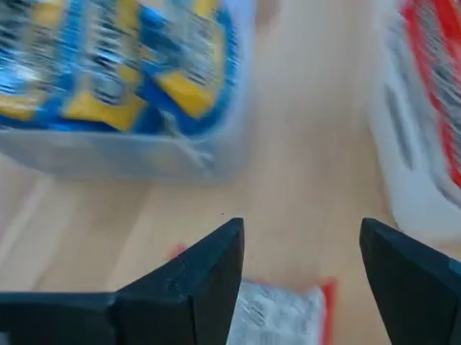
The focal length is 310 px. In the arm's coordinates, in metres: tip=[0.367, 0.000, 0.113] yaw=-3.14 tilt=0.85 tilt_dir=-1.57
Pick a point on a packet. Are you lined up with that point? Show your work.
Packet: at (279, 309)
Going straight down, the gripper lands at: (288, 285)
Offset right in the image ≈ -0.007 m
Offset up in the image ≈ -0.018 m
Image right, in the arm's axes = (cos(yaw), sin(yaw)) = (cos(-3.14), sin(-3.14)) = (-1.000, -0.002)
Image up, in the arm's axes = (-sin(yaw), cos(yaw)) = (0.002, -1.000)
Move = offset right * image right + offset up * image up = -0.007 * (-1.000, -0.002) + (-0.018) * (0.002, -1.000) = (0.007, 0.018) m
Target = tip + move = (0.367, 0.000) + (0.007, 0.018) = (0.374, 0.018) m
Length of the move = sqrt(0.007^2 + 0.018^2) = 0.019 m
Lined up (within 0.02 m)? 0.019 < 0.02, so yes
